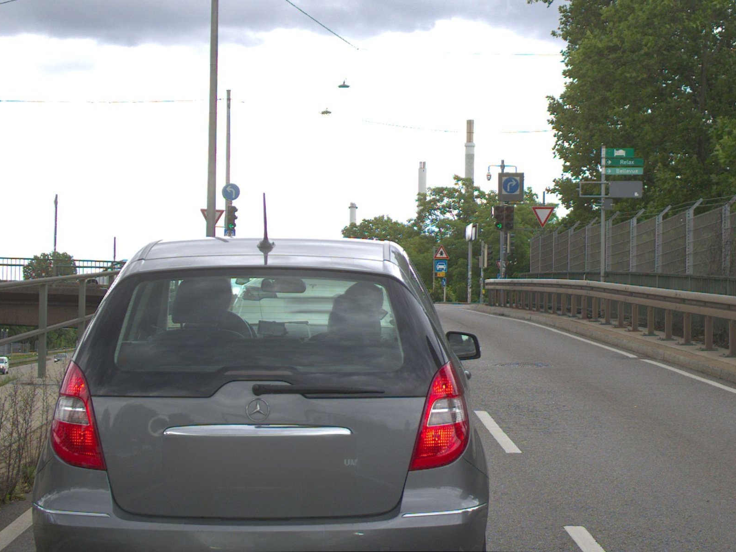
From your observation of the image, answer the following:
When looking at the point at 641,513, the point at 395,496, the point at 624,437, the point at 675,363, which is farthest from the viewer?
the point at 675,363

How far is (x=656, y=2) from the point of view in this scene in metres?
37.8

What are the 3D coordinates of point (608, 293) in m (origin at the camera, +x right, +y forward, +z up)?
(4.70, 30.75, -0.34)

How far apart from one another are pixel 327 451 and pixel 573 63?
3092 centimetres

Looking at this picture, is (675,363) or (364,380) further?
(675,363)

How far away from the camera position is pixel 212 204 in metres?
54.5

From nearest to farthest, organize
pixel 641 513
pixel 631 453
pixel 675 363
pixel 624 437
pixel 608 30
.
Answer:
1. pixel 641 513
2. pixel 631 453
3. pixel 624 437
4. pixel 675 363
5. pixel 608 30

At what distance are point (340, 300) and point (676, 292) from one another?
1938 cm

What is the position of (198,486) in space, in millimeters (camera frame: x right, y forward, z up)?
(-622, 5786, -766)

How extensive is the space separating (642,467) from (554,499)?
1669 millimetres

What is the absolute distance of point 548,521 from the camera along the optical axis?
898 cm

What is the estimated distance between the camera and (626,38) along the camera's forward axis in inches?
1492

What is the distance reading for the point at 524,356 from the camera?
2270 cm

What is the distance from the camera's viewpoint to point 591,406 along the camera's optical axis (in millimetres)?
15590

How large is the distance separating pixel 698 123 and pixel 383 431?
3658 cm

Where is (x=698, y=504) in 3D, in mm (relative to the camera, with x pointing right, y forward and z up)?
(2052, 9755, -1406)

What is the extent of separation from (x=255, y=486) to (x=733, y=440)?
7.93m

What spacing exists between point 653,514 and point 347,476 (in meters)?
4.10

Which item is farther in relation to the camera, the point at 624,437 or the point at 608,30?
the point at 608,30

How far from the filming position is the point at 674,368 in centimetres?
2092

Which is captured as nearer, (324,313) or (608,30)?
(324,313)

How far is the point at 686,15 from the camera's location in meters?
36.3

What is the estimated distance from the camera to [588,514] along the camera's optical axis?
9.29 metres
